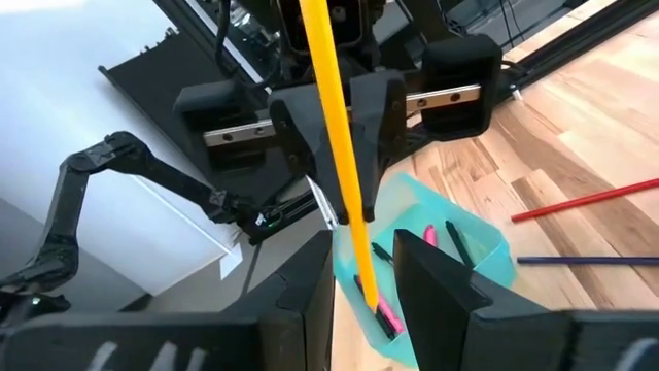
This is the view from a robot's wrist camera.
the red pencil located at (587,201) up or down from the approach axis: down
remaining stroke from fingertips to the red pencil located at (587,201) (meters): 0.263
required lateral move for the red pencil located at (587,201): right
